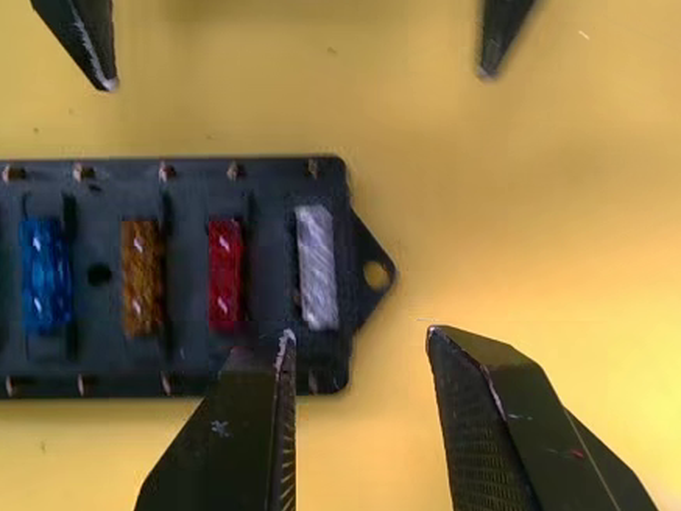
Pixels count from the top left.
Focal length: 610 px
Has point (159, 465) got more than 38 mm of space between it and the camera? Yes
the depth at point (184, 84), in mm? Looks like 143 mm.
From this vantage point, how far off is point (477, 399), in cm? 7.6 cm or so.
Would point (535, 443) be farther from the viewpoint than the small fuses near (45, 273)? No
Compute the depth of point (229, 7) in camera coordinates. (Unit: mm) The depth is 143 mm.
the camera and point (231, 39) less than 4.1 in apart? No
